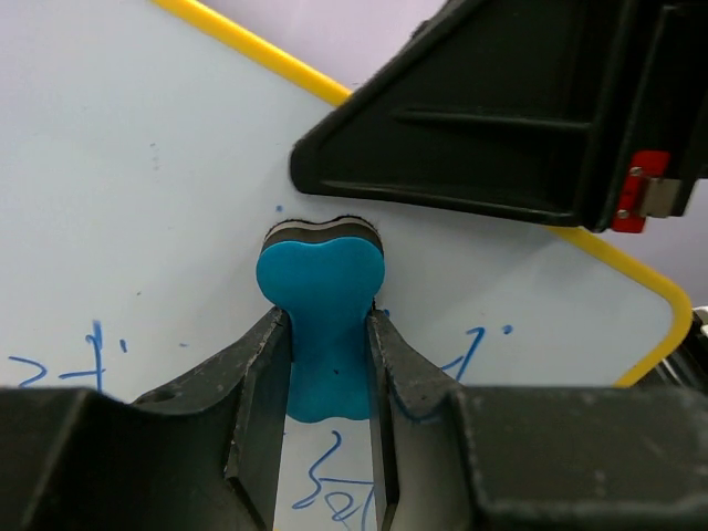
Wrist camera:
[request] Estimate the camera's range to the surface at (537, 211). Report lengths in cm.
[reply] 11
[request] What distance separates the surface at (399, 239) from the camera? Report lengths in cm.
[reply] 14
[request] Tell me how far into the scene the surface at (63, 101) sits, measured from the camera. Report lengths in cm.
[reply] 13
[request] Which is closer: the surface at (274, 250), the surface at (445, 290)?
[reply] surface at (274, 250)
[request] Tell me which of the surface at (298, 162) and the surface at (436, 247) sits nearer to the lens.
[reply] surface at (298, 162)
